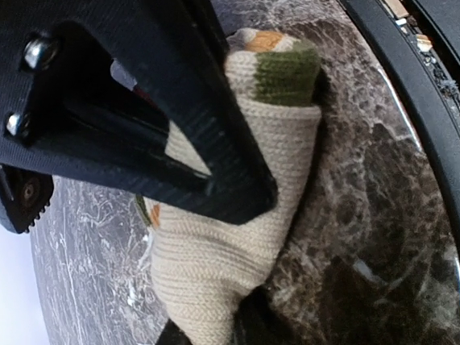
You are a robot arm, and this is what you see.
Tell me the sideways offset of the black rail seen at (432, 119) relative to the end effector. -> Something like 5.4 cm to the right.
